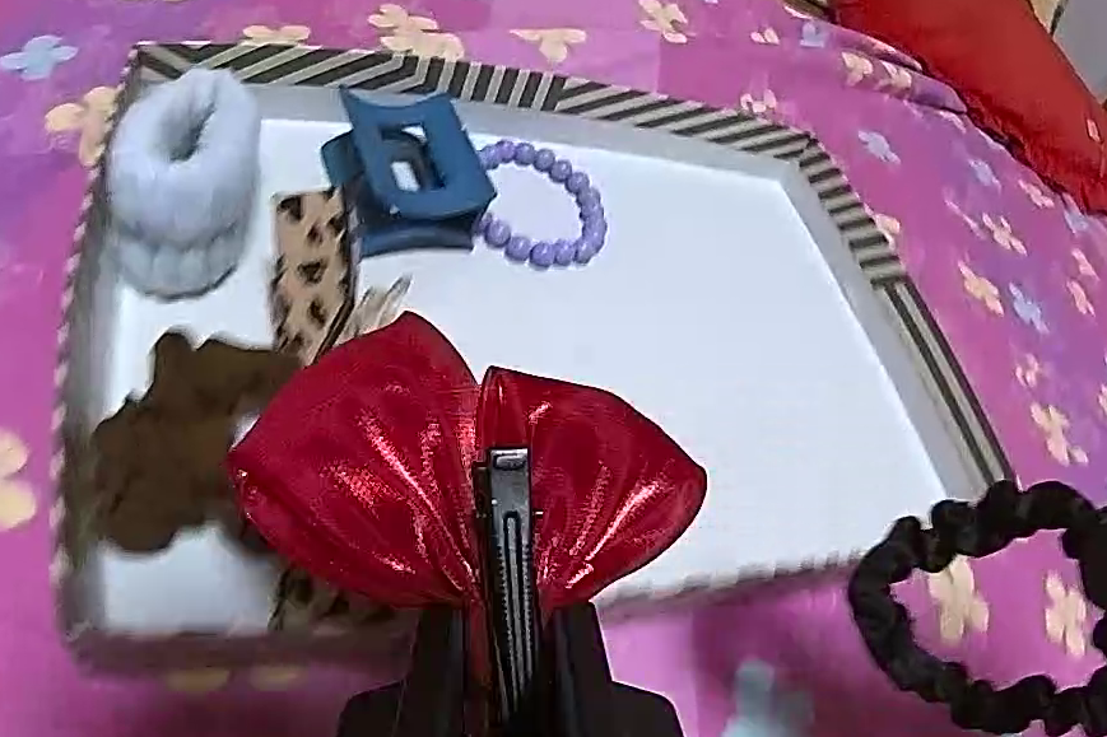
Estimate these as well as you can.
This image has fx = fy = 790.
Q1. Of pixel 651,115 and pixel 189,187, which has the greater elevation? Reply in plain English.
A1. Pixel 189,187 is higher.

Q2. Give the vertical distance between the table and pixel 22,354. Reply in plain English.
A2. Its height is 0 millimeters.

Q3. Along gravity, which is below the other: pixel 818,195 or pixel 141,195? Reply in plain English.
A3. Pixel 818,195 is lower.

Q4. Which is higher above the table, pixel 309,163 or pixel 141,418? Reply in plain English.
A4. Pixel 141,418 is higher.

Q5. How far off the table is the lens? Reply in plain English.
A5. The camera is at 200 millimeters.

